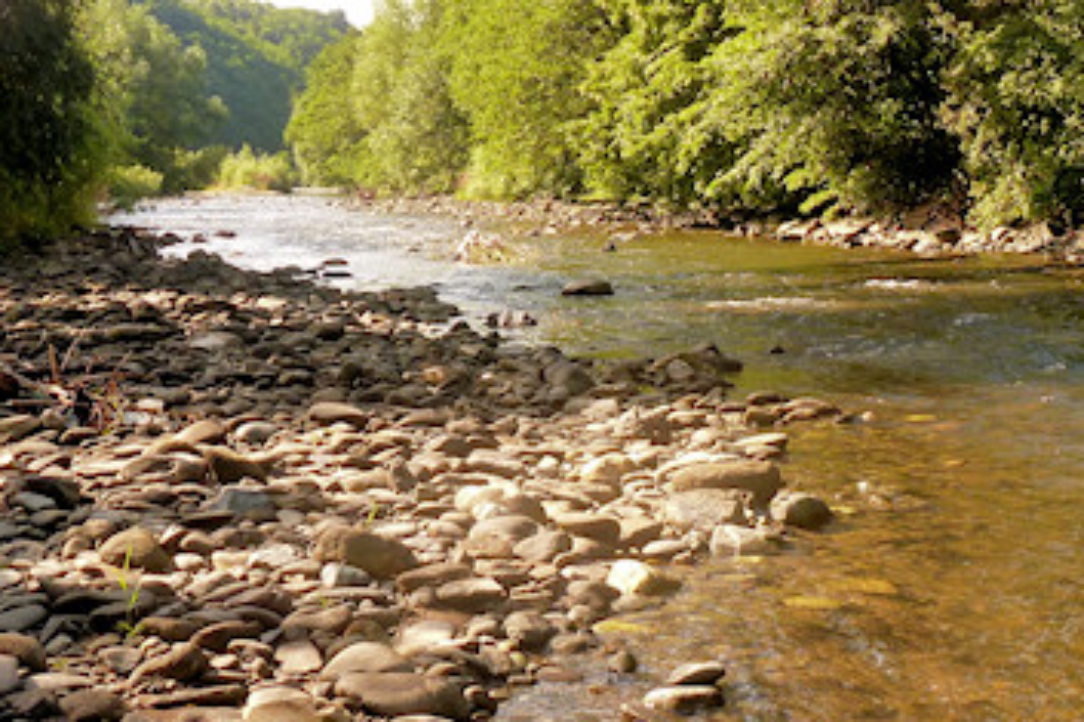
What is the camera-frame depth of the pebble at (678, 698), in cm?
568.4
